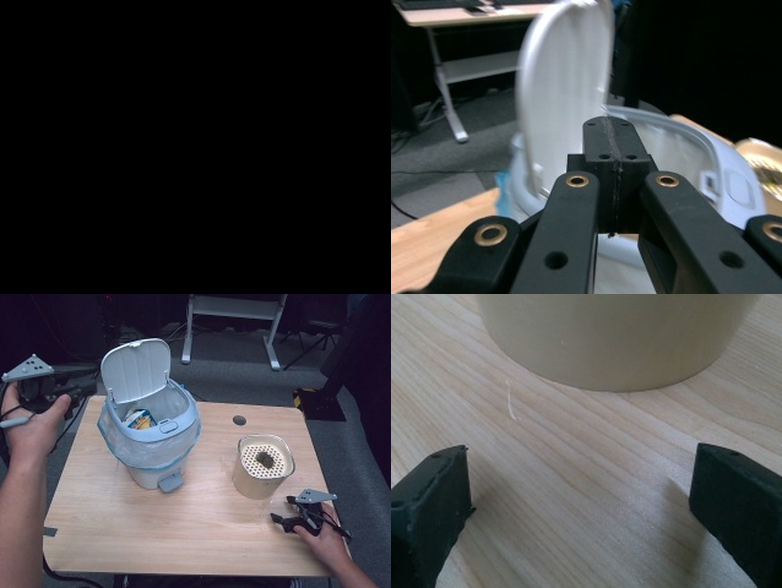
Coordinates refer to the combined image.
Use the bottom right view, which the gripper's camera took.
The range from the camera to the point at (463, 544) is 92 mm.
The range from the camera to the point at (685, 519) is 105 mm.
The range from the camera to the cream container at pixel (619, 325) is 99 mm.
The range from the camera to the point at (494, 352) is 134 mm.
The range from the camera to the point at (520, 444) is 112 mm.
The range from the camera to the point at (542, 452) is 111 mm.
